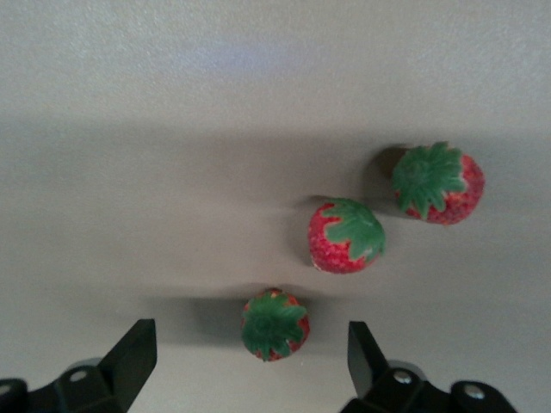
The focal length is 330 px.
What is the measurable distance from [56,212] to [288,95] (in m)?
0.120

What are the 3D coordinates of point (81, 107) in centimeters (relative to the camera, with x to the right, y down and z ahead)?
(-8.4, -4.3, 14.1)

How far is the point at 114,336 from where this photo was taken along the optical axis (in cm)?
17.4

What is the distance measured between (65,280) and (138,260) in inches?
1.60

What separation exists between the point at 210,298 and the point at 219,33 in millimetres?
119

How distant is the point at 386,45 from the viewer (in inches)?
5.08

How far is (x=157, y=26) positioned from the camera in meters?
0.130

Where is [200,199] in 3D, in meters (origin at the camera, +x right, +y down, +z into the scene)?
(-0.035, -0.004, 0.150)

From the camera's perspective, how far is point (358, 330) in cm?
13.8

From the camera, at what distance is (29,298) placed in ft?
0.555

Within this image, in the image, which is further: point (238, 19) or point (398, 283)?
point (398, 283)

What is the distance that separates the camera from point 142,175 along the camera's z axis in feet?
0.486

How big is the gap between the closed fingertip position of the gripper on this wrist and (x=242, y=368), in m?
0.030

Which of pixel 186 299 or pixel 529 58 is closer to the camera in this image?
pixel 529 58

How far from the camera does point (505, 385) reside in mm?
173

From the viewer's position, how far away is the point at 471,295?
0.520ft

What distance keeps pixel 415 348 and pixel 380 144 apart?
0.349ft

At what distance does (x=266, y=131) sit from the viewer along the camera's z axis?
0.461 feet

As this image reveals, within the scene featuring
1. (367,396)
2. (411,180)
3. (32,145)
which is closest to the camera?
(367,396)

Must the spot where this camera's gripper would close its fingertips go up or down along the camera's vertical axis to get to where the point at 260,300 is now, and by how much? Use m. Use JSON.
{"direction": "up", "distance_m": 0.018}

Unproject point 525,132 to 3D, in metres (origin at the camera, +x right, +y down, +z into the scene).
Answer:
(0.102, -0.031, 0.136)

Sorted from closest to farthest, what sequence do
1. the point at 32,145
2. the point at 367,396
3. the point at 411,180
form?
the point at 367,396, the point at 411,180, the point at 32,145

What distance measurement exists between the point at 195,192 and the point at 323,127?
63mm

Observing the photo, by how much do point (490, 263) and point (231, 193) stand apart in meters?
0.124

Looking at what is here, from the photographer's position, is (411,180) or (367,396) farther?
(411,180)

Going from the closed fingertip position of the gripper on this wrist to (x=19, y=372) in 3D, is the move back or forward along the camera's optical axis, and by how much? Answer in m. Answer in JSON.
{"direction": "forward", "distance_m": 0.019}

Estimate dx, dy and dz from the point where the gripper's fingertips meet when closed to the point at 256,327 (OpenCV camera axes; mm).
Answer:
(2, -8, -21)
